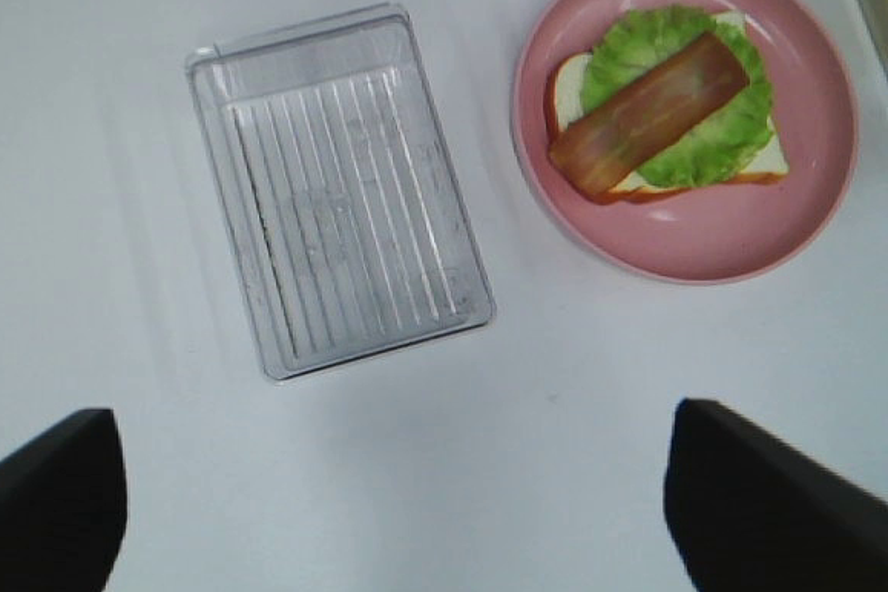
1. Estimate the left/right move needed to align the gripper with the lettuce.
For the lettuce: 20.1 centimetres to the right.
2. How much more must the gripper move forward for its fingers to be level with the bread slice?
It's 34.5 centimetres.
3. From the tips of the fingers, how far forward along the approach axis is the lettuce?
34.7 centimetres along the approach axis.
